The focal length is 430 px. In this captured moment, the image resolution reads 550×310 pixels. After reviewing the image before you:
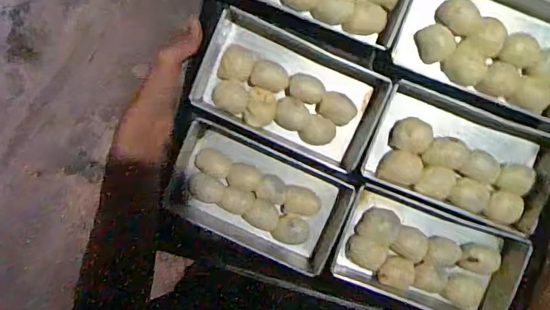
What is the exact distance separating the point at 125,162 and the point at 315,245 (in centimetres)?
25.1

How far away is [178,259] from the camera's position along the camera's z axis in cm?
52.6

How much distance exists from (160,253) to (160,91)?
0.193m

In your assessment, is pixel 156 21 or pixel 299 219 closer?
pixel 156 21

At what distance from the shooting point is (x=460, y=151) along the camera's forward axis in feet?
1.666

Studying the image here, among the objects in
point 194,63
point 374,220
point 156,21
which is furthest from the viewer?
point 374,220

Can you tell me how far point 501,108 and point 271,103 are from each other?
0.273 meters

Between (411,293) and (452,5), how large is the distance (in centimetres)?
34.6

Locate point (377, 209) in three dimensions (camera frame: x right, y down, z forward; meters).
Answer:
(0.127, 0.067, 0.535)

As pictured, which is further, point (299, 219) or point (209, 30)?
point (299, 219)

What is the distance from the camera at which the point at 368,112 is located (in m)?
0.531

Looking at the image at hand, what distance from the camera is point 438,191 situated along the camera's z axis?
20.74 inches

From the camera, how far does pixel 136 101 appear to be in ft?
1.476

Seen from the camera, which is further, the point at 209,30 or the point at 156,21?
the point at 209,30

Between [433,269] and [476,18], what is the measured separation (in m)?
0.300

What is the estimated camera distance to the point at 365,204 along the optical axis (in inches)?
21.78

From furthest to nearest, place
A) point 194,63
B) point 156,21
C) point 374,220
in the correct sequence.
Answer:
point 374,220 → point 194,63 → point 156,21

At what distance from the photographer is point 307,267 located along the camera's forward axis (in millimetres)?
545

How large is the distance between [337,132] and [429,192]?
0.437ft

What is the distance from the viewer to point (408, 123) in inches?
20.41

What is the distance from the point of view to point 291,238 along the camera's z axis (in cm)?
54.1

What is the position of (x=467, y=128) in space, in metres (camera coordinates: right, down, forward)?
(0.237, -0.032, 0.530)

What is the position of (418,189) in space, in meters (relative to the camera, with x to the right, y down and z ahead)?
(0.175, 0.042, 0.528)
